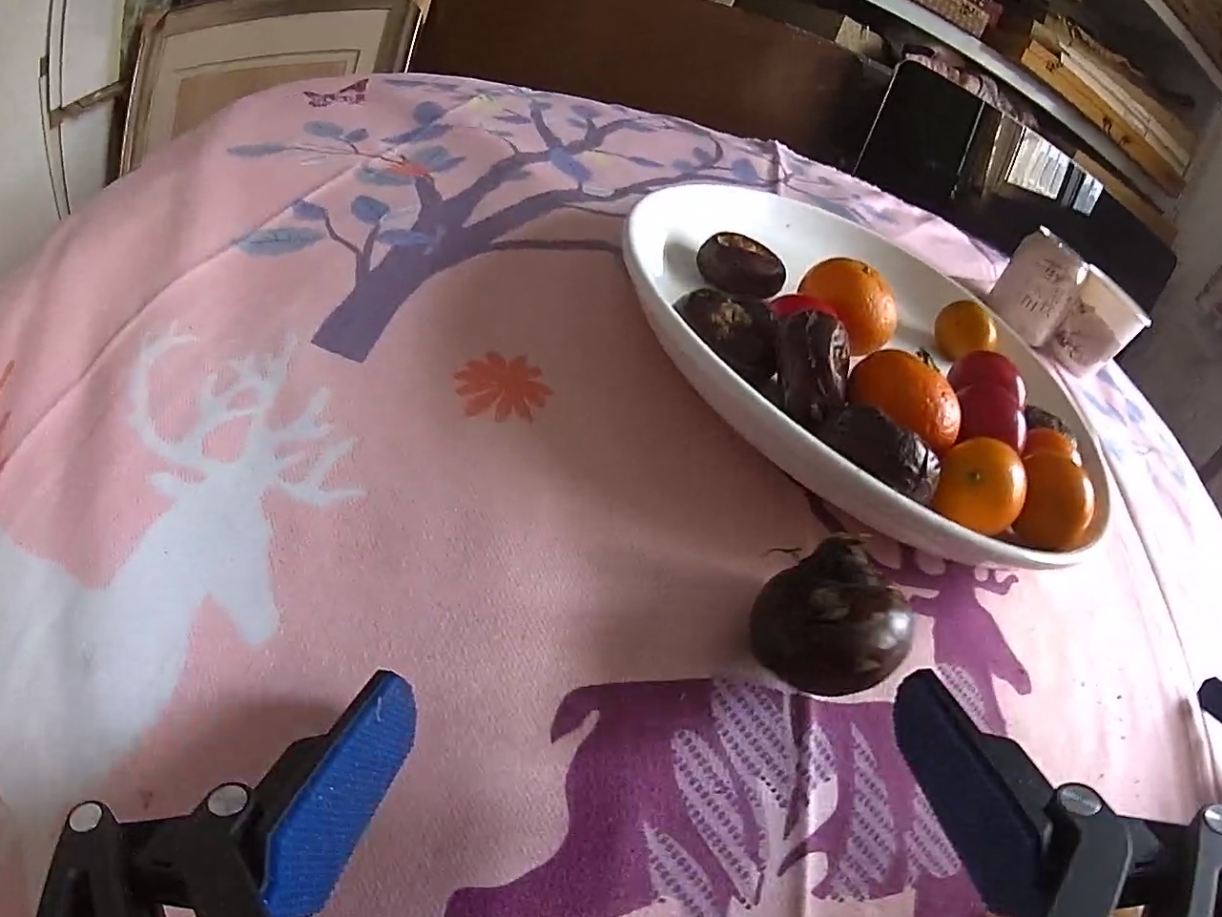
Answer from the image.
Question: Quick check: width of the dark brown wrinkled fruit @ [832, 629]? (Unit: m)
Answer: 0.035 m, roughly.

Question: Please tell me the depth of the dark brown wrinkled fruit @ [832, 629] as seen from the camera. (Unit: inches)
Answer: That's 5.1 in.

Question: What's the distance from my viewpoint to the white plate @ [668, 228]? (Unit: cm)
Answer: The depth is 24.6 cm.

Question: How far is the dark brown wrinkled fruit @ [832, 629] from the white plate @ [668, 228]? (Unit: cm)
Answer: Around 19.9 cm.

